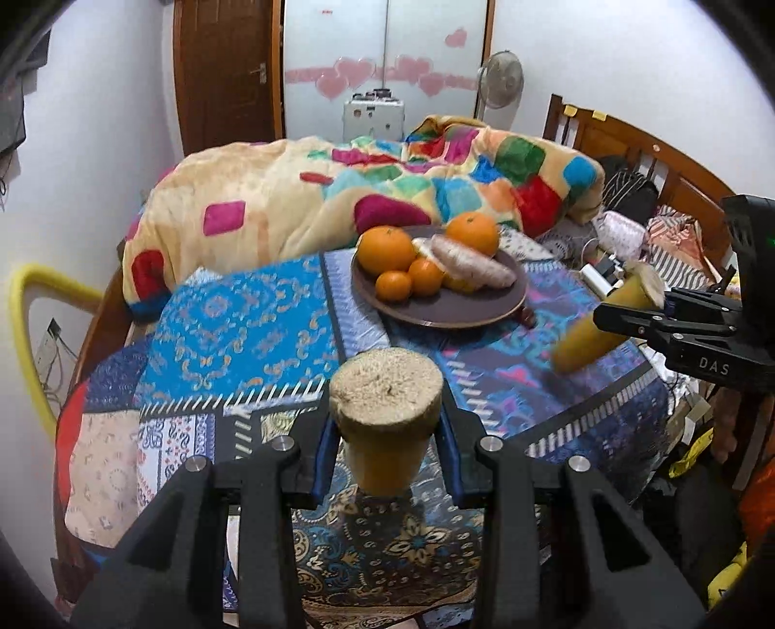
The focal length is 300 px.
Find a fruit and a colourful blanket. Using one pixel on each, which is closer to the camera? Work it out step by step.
Fruit: at (383, 247), depth ~ 29.5 cm
Colourful blanket: at (238, 206), depth ~ 51.5 cm
Compare the depths: 29.5 < 51.5
Answer: fruit
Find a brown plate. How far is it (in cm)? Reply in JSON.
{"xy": [450, 311], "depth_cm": 28.6}
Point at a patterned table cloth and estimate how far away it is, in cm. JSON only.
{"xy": [243, 352], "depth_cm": 25.0}
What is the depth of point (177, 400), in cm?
20.3
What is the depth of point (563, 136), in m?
1.256
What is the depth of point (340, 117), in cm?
169.9
